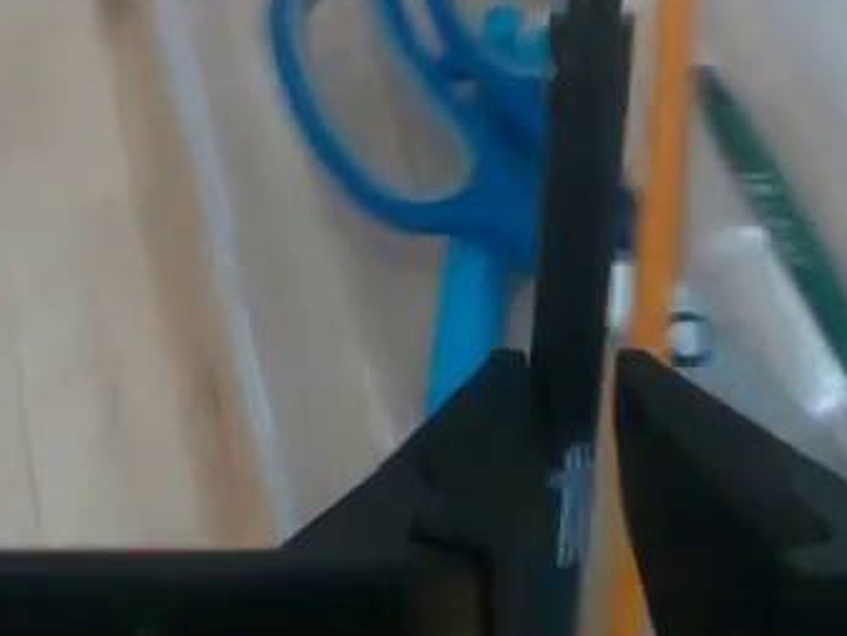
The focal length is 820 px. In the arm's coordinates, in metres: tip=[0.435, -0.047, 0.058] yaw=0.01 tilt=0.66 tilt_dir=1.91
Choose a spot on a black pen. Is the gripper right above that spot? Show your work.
Black pen: at (571, 162)
Where the gripper would land: (573, 384)
Gap right in the picture ≈ 0.003 m
Gap up in the picture ≈ 0.024 m
Picture right, in the arm's axes = (cos(yaw), sin(yaw)) = (cos(0.01), sin(0.01)) = (1.000, 0.010)
Picture up, in the arm's axes = (-sin(yaw), cos(yaw)) = (-0.010, 1.000)
Move = gap right × picture right + gap up × picture up = 0.003 × (1.000, 0.010) + 0.024 × (-0.010, 1.000) = (0.003, 0.024) m
Goal = tip + move = (0.435, -0.047) + (0.003, 0.024) = (0.438, -0.023) m
Length of the move = √(0.003² + 0.024²) = 0.024 m
Lined up (within 0.02 m)? 0.024 ≥ 0.02, so no
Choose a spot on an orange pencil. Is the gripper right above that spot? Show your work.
Orange pencil: at (667, 114)
Where the gripper would land: (573, 384)
Gap right in the picture ≈ 0.014 m
Gap up in the picture ≈ 0.059 m
Picture right, in the arm's axes = (cos(yaw), sin(yaw)) = (cos(0.01), sin(0.01)) = (1.000, 0.010)
Picture up, in the arm's axes = (-sin(yaw), cos(yaw)) = (-0.010, 1.000)
Move = gap right × picture right + gap up × picture up = 0.014 × (1.000, 0.010) + 0.059 × (-0.010, 1.000) = (0.013, 0.059) m
Goal = tip + move = (0.435, -0.047) + (0.013, 0.059) = (0.448, 0.012) m
Length of the move = √(0.013² + 0.059²) = 0.060 m
Lined up (within 0.02 m)? 0.060 ≥ 0.02, so no
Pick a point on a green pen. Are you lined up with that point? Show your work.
Green pen: at (813, 292)
Where the gripper would land: (573, 384)
Gap right in the picture ≈ 0.040 m
Gap up in the picture ≈ 0.024 m
Picture right, in the arm's axes = (cos(yaw), sin(yaw)) = (cos(0.01), sin(0.01)) = (1.000, 0.010)
Picture up, in the arm's axes = (-sin(yaw), cos(yaw)) = (-0.010, 1.000)
Move = gap right × picture right + gap up × picture up = 0.040 × (1.000, 0.010) + 0.024 × (-0.010, 1.000) = (0.040, 0.024) m
Goal = tip + move = (0.435, -0.047) + (0.040, 0.024) = (0.475, -0.023) m
Length of the move = √(0.040² + 0.024²) = 0.047 m
Lined up (within 0.02 m)? 0.047 ≥ 0.02, so no
